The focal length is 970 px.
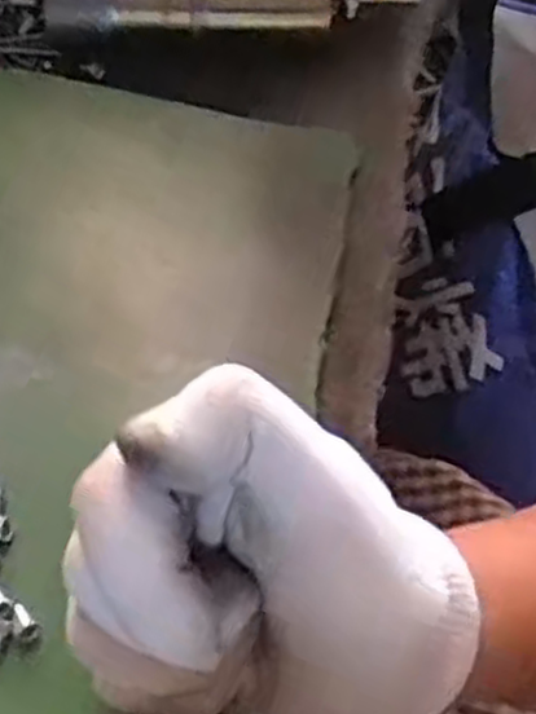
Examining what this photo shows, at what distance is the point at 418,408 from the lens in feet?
2.151

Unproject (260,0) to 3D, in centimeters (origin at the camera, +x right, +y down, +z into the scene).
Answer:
(-0.3, -15.1, 39.7)

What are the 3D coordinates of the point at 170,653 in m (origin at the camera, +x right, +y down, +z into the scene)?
(-0.022, 0.065, 0.219)

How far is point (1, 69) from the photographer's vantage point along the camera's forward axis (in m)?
0.399

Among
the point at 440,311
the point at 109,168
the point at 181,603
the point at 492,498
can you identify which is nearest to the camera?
the point at 181,603

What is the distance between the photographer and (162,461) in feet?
0.694

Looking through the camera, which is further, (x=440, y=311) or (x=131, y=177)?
(x=440, y=311)

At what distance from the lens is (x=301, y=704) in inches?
10.35

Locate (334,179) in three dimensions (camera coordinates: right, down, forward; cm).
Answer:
(2.6, -7.0, 37.7)

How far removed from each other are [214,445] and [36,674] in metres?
0.120

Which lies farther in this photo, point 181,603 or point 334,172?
point 334,172

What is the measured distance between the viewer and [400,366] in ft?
2.101

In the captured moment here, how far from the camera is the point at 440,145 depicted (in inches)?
23.57

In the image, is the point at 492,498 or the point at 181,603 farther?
the point at 492,498

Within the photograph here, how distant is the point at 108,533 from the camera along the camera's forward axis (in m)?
0.219

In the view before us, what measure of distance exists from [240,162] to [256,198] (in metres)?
0.016

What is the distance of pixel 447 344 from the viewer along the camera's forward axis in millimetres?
605

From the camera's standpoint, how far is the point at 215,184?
373 millimetres

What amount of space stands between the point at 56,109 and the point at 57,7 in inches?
2.04

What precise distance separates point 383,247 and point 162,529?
0.185 m

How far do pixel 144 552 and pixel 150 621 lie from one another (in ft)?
0.048

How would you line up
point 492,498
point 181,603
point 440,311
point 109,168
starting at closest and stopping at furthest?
point 181,603
point 109,168
point 492,498
point 440,311

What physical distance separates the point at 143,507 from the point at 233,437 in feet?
0.084
